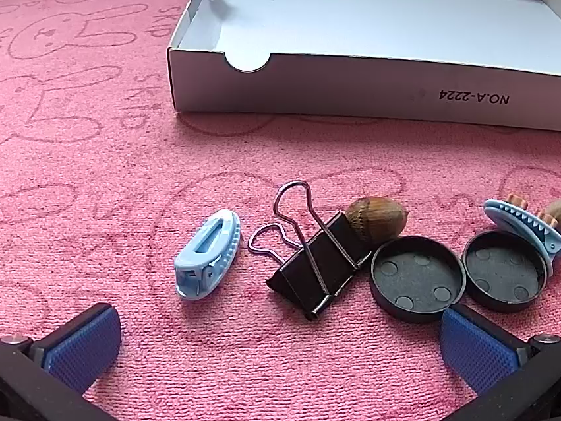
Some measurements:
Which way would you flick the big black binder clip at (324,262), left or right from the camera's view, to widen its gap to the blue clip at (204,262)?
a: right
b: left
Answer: a
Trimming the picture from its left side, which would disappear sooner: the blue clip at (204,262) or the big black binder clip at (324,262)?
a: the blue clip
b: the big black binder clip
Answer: a
